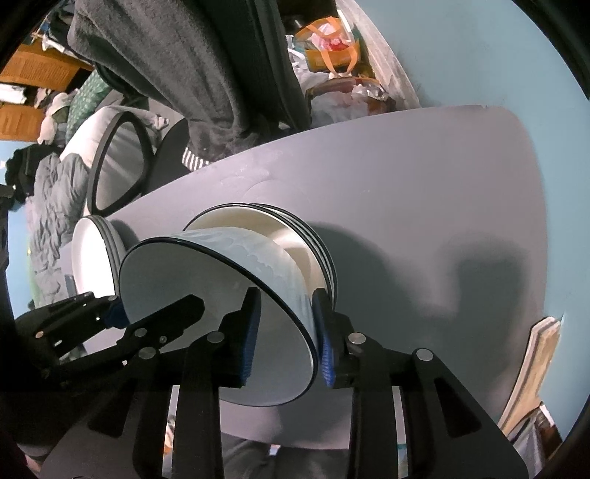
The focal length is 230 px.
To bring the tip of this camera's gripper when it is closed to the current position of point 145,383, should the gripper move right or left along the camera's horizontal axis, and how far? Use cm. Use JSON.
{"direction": "left", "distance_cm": 4.5}

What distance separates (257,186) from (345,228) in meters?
0.082

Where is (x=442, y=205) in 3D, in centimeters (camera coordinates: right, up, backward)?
(12.2, 2.7, -14.8)

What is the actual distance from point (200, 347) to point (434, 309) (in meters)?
0.175

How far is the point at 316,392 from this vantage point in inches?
7.57

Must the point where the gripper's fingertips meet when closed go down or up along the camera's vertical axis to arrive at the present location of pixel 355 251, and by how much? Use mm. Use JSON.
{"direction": "up", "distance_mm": 28}

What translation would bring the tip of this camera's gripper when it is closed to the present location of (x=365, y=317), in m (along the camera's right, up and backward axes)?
(0.065, -0.026, -0.044)

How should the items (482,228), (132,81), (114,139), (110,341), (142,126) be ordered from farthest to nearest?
(114,139), (142,126), (110,341), (132,81), (482,228)

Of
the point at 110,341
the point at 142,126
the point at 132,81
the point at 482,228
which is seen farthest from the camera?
the point at 142,126

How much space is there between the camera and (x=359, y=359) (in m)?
0.067

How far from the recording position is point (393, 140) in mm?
155

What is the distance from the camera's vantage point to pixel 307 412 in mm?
197

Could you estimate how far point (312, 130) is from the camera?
174 mm

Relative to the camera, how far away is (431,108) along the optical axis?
0.462ft

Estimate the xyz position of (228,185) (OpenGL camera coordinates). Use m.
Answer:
(-0.052, 0.050, -0.203)

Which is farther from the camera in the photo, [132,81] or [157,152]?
[157,152]

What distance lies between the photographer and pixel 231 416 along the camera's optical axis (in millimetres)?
231

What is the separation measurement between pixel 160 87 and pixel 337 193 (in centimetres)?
34.6

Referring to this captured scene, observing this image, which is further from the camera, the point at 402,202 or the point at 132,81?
the point at 132,81

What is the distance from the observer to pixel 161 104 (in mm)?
1058

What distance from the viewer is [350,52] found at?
467mm

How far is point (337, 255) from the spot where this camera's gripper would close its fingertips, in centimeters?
6.6

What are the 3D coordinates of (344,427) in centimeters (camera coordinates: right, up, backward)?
(6.5, -20.8, -18.6)

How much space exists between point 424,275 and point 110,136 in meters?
0.600

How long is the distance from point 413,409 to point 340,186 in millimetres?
156

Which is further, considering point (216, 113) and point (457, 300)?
point (216, 113)

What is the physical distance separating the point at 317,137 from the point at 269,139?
0.741 feet
